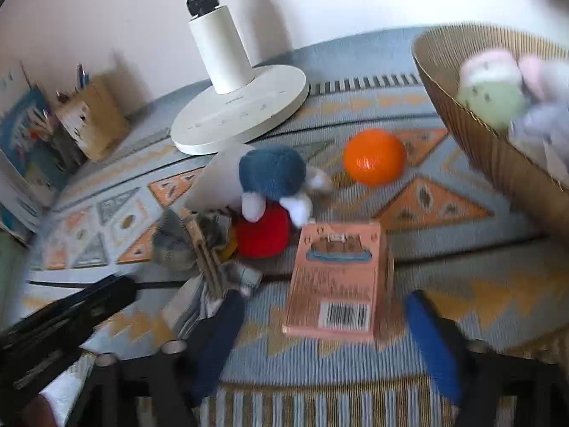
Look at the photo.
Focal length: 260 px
If you stuck a marker halfway between the clothespin and the orange ball, which side of the marker would the orange ball be on, right or left?
[A] left
[B] right
Answer: B
If I poke the orange ball on its right side, will it slide toward the centre of the photo?
[A] no
[B] yes
Answer: B
Zoomed in at the bottom of this image and scrolling up, which of the orange ball or the clothespin comes into view first?
[A] the clothespin
[B] the orange ball
Answer: A
